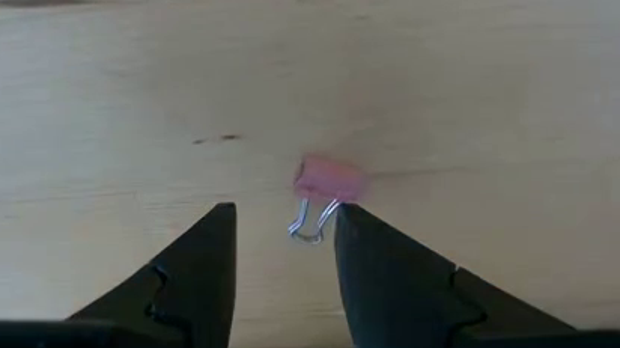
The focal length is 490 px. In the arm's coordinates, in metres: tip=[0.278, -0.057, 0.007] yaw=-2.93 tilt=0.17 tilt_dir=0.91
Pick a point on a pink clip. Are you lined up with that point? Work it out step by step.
Pink clip: pixel (325, 184)
Spot straight below the gripper: (291, 191)
Gap right in the picture ≈ 0.008 m
Gap up in the picture ≈ 0.002 m
Picture right, in the arm's axes = (cos(yaw), sin(yaw)) = (cos(-2.93), sin(-2.93)) = (-0.978, -0.210)
Picture up, in the arm's axes = (-sin(yaw), cos(yaw)) = (0.210, -0.978)
Move = gap right * picture right + gap up * picture up = 0.008 * (-0.978, -0.210) + 0.002 * (0.210, -0.978) = (-0.007, -0.004) m
Target = tip + move = (0.278, -0.057) + (-0.007, -0.004) = (0.271, -0.061) m
Length of the move = sqrt((-0.007)^2 + (-0.004)^2) = 0.008 m
Lined up (within 0.02 m)? 0.008 < 0.02, so yes
